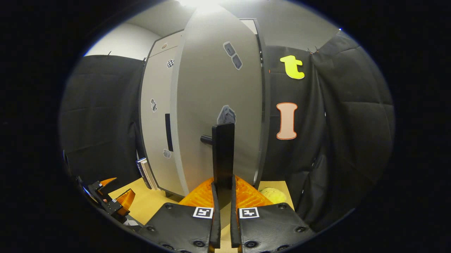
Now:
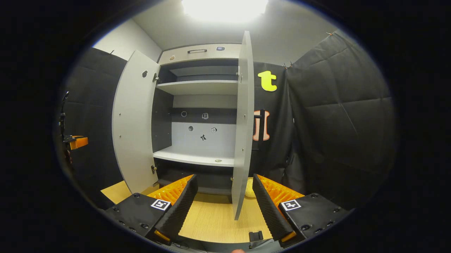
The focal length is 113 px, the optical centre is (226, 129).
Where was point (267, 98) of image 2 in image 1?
[294, 87]
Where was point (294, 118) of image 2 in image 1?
[325, 114]
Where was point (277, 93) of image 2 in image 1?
[305, 82]
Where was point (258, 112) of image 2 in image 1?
[282, 105]
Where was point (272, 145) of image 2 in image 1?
[298, 144]
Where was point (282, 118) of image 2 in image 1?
[311, 113]
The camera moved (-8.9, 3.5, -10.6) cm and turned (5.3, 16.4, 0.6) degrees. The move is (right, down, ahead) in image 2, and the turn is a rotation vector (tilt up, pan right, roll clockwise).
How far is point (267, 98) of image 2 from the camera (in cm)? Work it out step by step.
In image 1: (294, 87)
Lens distortion: too large to triangulate
Depth by eye ~ 102.5 cm
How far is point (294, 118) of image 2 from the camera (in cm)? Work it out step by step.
In image 1: (325, 114)
Lens distortion: too large to triangulate
Depth by eye ~ 98.3 cm
